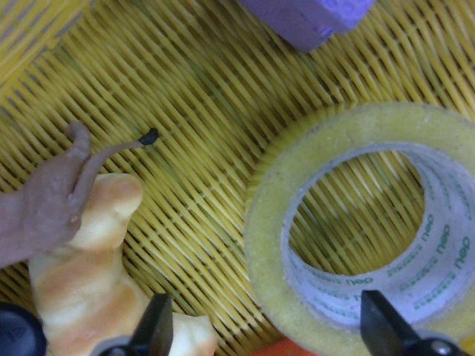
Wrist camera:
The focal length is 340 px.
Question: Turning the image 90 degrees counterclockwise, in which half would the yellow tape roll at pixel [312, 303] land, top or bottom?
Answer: top

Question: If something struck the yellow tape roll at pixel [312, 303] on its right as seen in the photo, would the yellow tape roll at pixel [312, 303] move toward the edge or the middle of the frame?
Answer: the middle

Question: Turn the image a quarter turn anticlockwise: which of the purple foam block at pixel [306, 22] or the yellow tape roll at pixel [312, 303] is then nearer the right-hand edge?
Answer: the yellow tape roll

